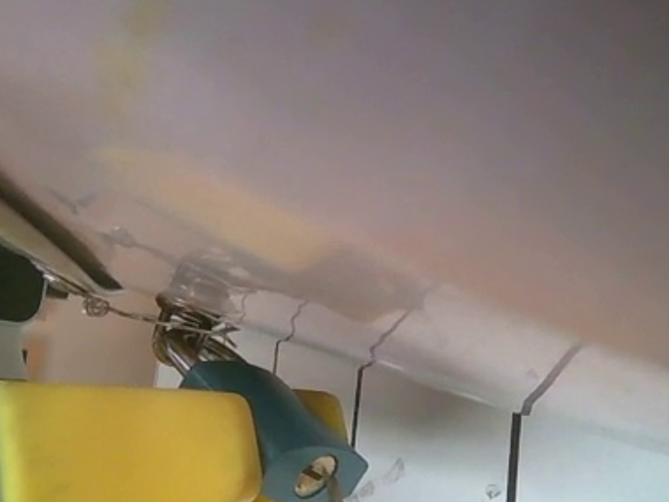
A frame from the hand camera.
Query: Does the padlock near (x=294, y=446) lie beyond 0.07 m of the camera? Return a boolean.
Result: true
Query: Does the spot at pixel (x=138, y=446) lie beyond 0.049 m of the camera? Return a boolean.
Result: true
Query: Does the spot at pixel (x=164, y=414) lie beyond 0.05 m of the camera? Return a boolean.
Result: true
Query: Does the spot at pixel (x=400, y=383) lie beyond 0.6 m of the camera? Return a boolean.
Result: false
